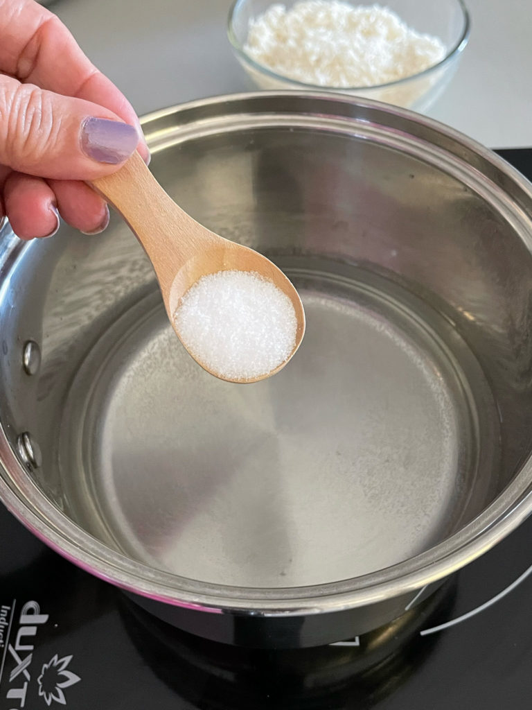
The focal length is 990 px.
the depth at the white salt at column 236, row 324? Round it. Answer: Approx. 25 centimeters
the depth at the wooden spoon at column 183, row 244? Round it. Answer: Approx. 24 centimeters
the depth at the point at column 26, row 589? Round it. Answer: Approx. 23 centimeters
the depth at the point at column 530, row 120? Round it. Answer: Approx. 32 centimeters
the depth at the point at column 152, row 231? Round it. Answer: Approx. 24 centimeters
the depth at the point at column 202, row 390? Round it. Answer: Approx. 29 centimeters
